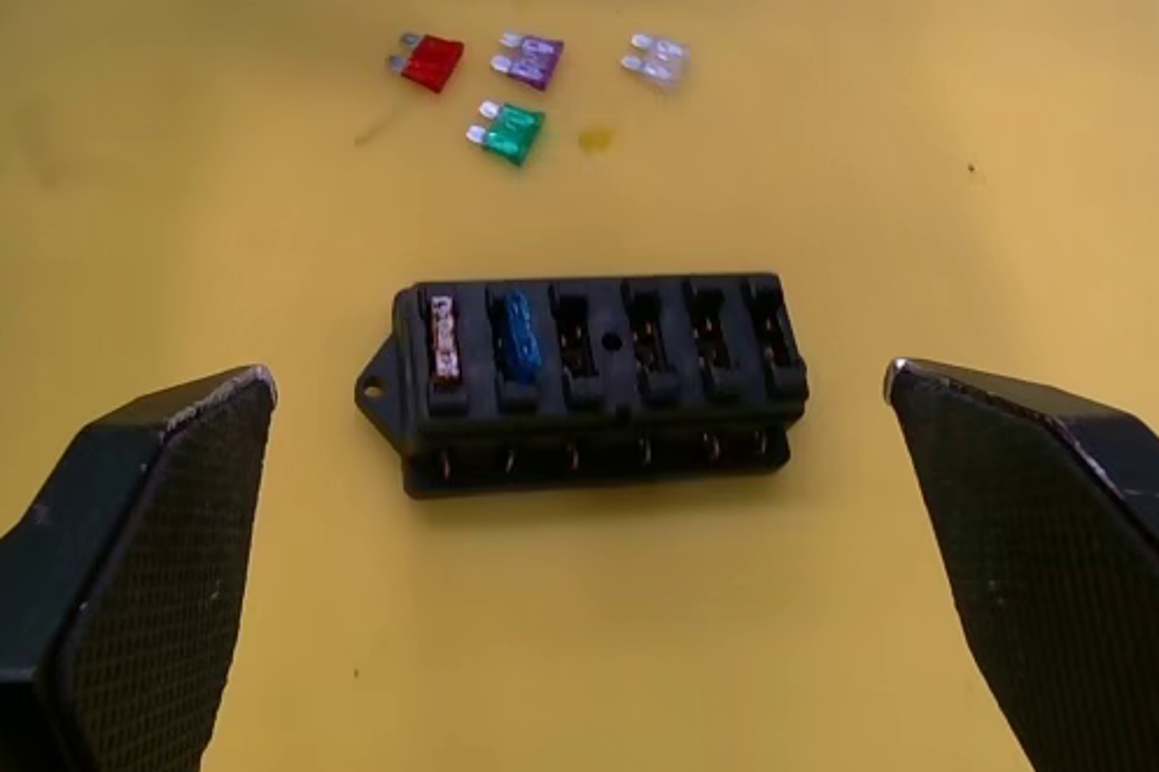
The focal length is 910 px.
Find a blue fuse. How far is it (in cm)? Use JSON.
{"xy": [521, 348], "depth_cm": 19.0}
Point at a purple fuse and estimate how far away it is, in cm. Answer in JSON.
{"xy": [528, 57], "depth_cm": 27.3}
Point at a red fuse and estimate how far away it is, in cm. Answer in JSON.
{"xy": [427, 61], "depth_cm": 26.4}
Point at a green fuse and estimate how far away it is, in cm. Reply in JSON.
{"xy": [511, 131], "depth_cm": 25.6}
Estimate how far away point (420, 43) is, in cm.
26.8
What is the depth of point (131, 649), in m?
0.065
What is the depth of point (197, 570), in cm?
7.9
